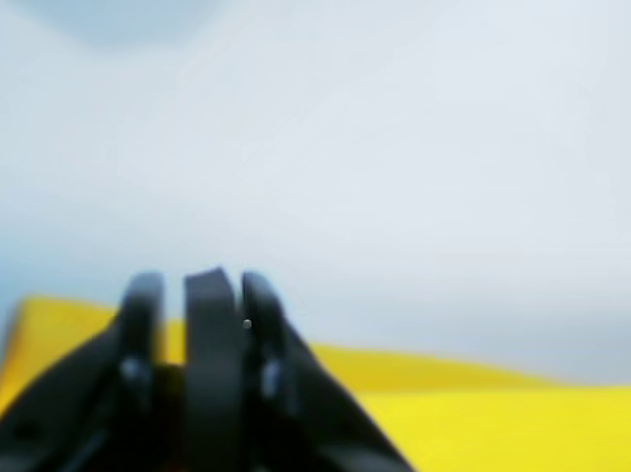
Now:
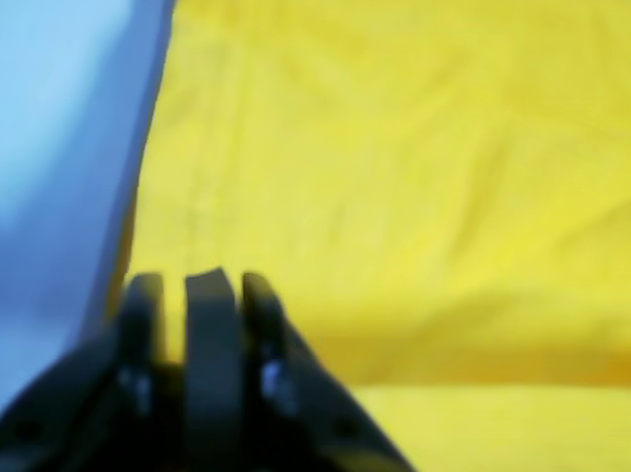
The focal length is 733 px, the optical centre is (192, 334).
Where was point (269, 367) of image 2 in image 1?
on the gripper
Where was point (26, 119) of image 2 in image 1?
out of view
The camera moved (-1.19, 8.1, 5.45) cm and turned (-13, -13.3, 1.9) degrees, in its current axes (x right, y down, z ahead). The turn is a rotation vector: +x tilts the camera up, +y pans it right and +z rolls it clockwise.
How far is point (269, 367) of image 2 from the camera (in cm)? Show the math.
In image 1: it moves with the camera, so can't triangulate
Depth by eye ~ 9.5 cm
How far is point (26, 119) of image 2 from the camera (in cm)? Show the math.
In image 1: out of view, so can't triangulate
Depth by eye ~ 20.2 cm
